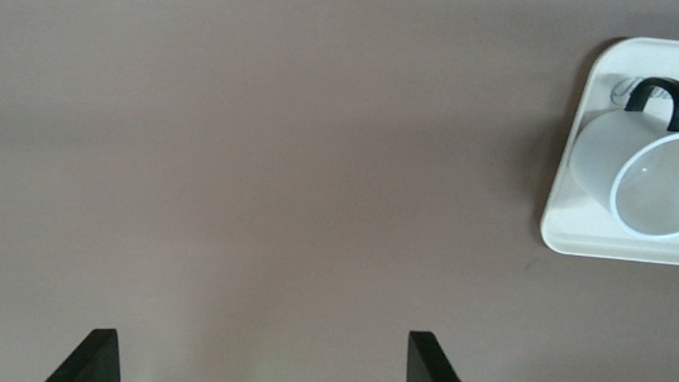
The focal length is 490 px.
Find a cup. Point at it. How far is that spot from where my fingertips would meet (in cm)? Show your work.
Where the fingertips would meet: pixel (262, 357), depth ≈ 16.4 cm
Cup: pixel (631, 161), depth ≈ 38.4 cm
Forward = object depth - fingertip depth = 38.4 - 16.4 = 22.0 cm
Right of the fingertips ≈ 27.7 cm
Down from the fingertips ≈ -7.1 cm
Straight-line distance = √(forward² + right² + down²) = √(22.0² + 27.7² + (-7.1)²) = 36.1 cm
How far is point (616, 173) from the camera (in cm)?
39.2
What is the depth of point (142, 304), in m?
0.572
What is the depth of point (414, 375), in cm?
14.2
